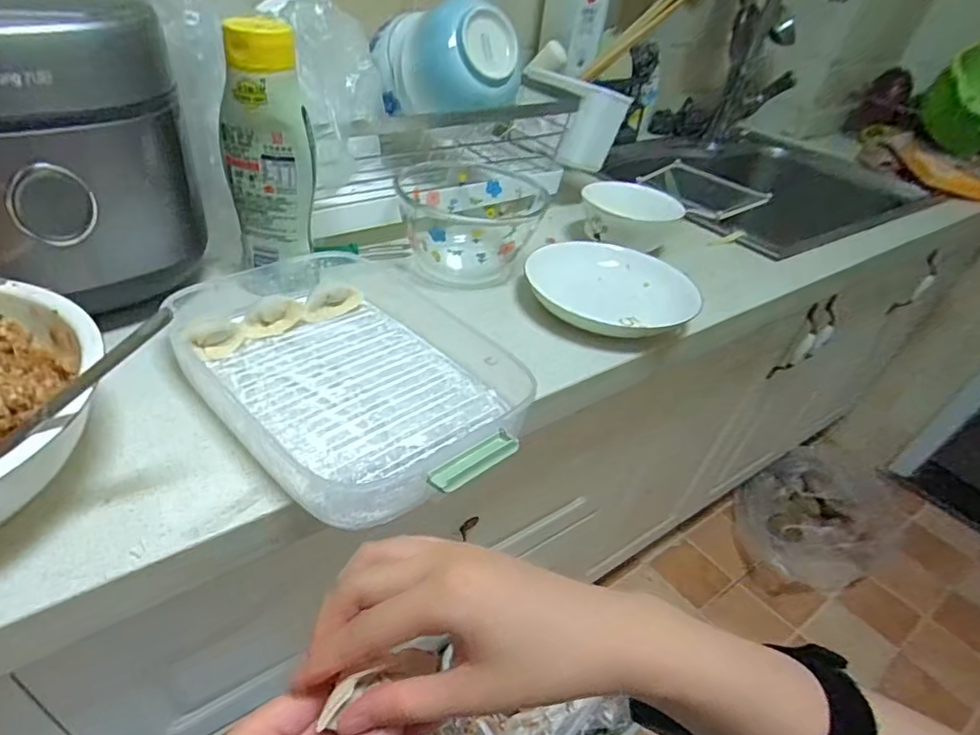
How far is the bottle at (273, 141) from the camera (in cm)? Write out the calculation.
Endpoints: (242, 15), (287, 258)
Physical size ≈ 21.3 cm
Apparent size = √((287 - 242)² + (258 - 15)²) = 247 px
Focal length ≈ 560 px
Depth = focal length · physical size / apparent size = 560 · 21.3 / 247 = 48.3 cm
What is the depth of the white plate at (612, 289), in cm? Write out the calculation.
Endpoints: (524, 269), (700, 313)
Physical size ≈ 19.6 cm
Apparent size = √((700 - 524)² + (313 - 269)²) = 181 px
Depth = focal length · physical size / apparent size = 560 · 19.6 / 181 = 60.6 cm
